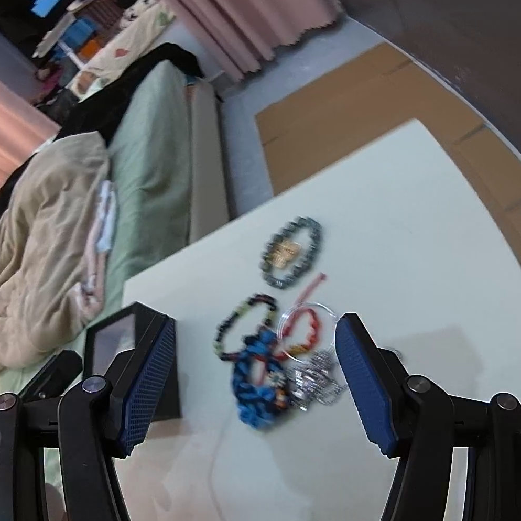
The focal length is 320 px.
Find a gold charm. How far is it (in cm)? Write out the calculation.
Position in the image: (288, 250)
Opposite edges: (272, 264), (295, 242)
Apparent span = √((295 − 272)² + (264 − 242)²) = 32 px
Physical span ≈ 3.0 cm
Depth = focal length × physical span ÷ apparent span = 320 × 3.0 ÷ 32 = 30.0 cm
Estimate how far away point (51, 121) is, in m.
1.585
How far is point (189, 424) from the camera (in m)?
0.273
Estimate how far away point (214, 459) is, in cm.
23.9
